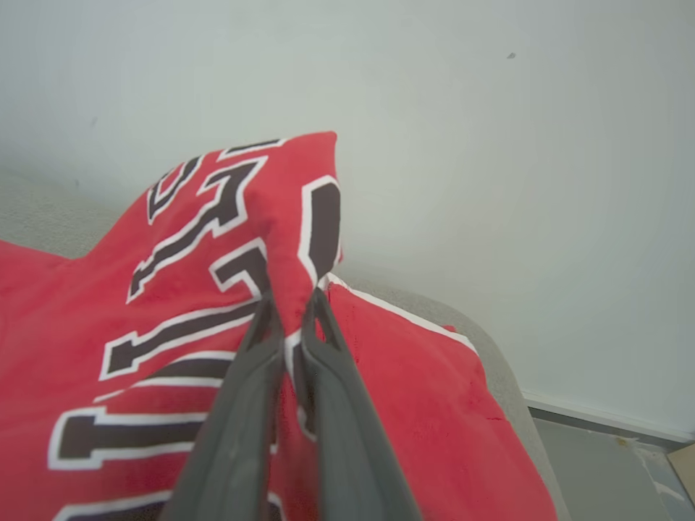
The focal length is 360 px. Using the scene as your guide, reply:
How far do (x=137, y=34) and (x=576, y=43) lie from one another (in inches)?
16.51

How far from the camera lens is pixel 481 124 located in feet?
1.333

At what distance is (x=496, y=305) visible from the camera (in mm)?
561

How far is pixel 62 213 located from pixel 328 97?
0.895ft

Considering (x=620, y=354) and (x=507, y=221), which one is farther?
(x=620, y=354)

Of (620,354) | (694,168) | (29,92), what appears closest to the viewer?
(29,92)

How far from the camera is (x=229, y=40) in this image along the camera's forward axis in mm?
349

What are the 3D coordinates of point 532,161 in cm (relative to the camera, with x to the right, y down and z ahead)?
(20.6, -11.0, 43.1)

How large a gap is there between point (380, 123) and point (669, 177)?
1.110ft

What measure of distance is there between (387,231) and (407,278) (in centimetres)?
8.5

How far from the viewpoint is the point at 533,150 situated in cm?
42.4

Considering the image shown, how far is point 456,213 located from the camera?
1.535 ft

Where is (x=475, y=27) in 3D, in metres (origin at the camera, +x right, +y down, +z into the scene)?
(0.116, -0.214, 0.354)

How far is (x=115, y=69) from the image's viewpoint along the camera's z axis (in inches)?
14.00

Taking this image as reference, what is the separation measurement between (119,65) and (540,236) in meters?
0.532

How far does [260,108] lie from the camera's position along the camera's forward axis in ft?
1.268

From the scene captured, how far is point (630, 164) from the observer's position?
0.433 meters

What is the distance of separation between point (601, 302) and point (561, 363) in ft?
0.496

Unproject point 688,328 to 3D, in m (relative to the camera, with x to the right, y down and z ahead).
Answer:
(0.536, 0.107, 0.594)

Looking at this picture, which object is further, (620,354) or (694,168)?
(620,354)

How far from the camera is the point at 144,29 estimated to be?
0.338 meters

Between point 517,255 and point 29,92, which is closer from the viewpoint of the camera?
point 29,92

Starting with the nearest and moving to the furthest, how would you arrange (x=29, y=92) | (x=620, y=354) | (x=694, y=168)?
(x=29, y=92), (x=694, y=168), (x=620, y=354)
